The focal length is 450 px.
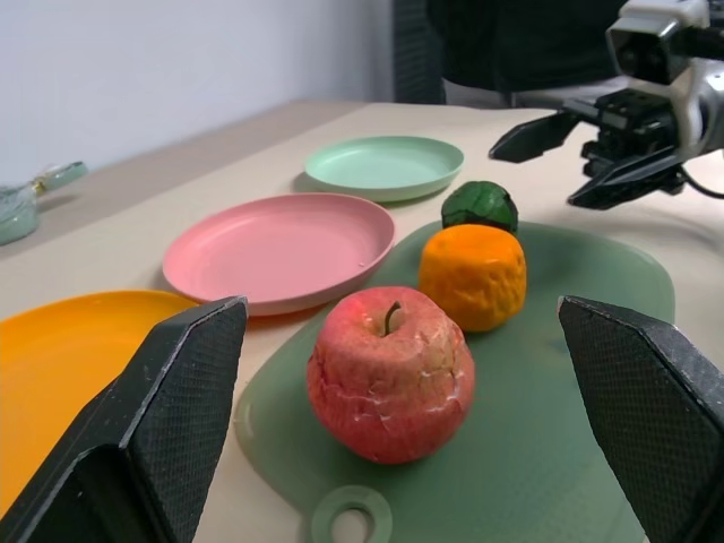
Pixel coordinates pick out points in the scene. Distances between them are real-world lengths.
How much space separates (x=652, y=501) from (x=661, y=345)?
24 millimetres

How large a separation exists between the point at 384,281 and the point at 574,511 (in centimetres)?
20.1

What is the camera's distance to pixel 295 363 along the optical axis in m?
0.279

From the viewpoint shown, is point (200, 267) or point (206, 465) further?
point (200, 267)

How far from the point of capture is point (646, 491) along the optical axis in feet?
0.230

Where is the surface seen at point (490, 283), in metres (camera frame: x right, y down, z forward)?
(0.073, 0.006, 0.255)

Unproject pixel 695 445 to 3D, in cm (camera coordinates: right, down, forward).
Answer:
(4.6, 2.4, 6.0)

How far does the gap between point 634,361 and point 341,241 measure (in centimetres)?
33.6

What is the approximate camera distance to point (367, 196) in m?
0.466

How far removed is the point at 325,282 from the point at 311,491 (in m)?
0.172

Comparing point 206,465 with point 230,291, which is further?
point 230,291

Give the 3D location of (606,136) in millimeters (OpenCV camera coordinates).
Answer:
(171, -96, 309)

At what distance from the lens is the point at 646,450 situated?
0.230 ft

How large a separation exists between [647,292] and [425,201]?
232 mm

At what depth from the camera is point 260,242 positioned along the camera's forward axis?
41.8 cm

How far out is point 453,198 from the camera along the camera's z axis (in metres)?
0.338

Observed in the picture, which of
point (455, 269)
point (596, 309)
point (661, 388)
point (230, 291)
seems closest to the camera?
point (661, 388)

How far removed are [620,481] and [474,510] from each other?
13.1cm

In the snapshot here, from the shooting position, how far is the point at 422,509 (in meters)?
0.193

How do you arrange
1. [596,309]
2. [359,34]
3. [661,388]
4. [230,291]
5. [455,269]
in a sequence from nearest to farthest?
[661,388] < [596,309] < [455,269] < [230,291] < [359,34]

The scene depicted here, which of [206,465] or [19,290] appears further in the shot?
[19,290]

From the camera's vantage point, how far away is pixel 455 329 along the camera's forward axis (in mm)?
198

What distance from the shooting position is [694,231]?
0.357 meters
